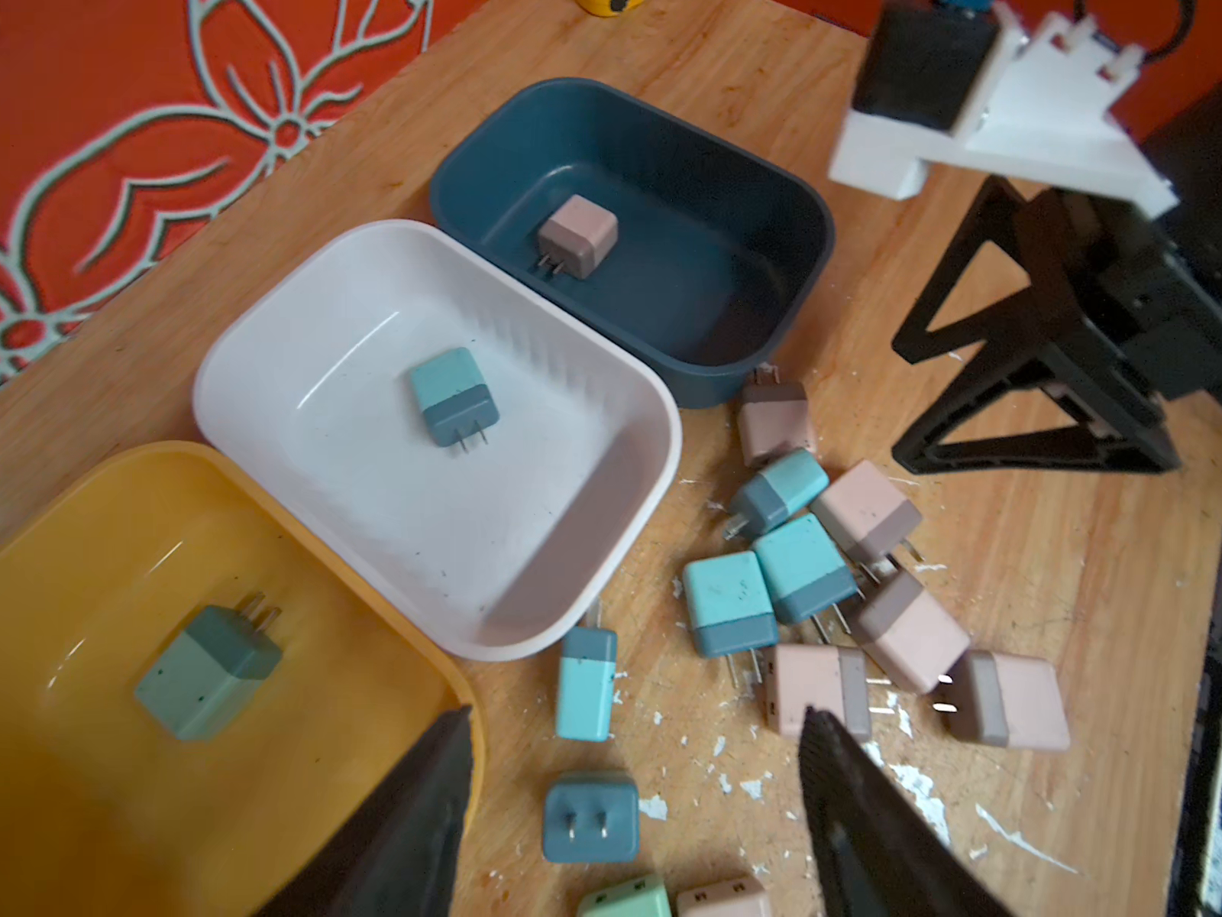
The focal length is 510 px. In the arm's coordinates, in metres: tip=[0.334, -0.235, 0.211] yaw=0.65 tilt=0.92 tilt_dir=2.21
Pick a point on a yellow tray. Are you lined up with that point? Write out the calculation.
Yellow tray: pixel (53, 810)
Spot straight below the gripper: (627, 718)
Gap right in the image ≈ -0.266 m
Gap up in the image ≈ -0.033 m
Image right, in the arm's axes = (cos(yaw), sin(yaw)) = (cos(0.65), sin(0.65)) = (0.796, 0.605)
Image up, in the arm's axes = (-sin(yaw), cos(yaw)) = (-0.605, 0.796)
Move = gap right × image right + gap up × image up = -0.266 × (0.796, 0.605) + (-0.033) × (-0.605, 0.796) = (-0.192, -0.187) m
Target = tip + move = (0.334, -0.235) + (-0.192, -0.187) = (0.142, -0.422) m
Length of the move = √((-0.192)² + (-0.187)²) = 0.268 m
Lined up (within 0.02 m)? 0.268 ≥ 0.02, so no
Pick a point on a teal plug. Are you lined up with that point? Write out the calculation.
Teal plug: pixel (216, 663)
Spot straight below the gripper: (627, 718)
Gap right in the image ≈ -0.200 m
Gap up in the image ≈ 0.025 m
Image right, in the arm's axes = (cos(yaw), sin(yaw)) = (cos(0.65), sin(0.65)) = (0.796, 0.605)
Image up, in the arm's axes = (-sin(yaw), cos(yaw)) = (-0.605, 0.796)
Move = gap right × image right + gap up × image up = -0.200 × (0.796, 0.605) + 0.025 × (-0.605, 0.796) = (-0.174, -0.101) m
Target = tip + move = (0.334, -0.235) + (-0.174, -0.101) = (0.160, -0.336) m
Length of the move = √((-0.174)² + (-0.101)²) = 0.201 m
Lined up (within 0.02 m)? 0.201 ≥ 0.02, so no
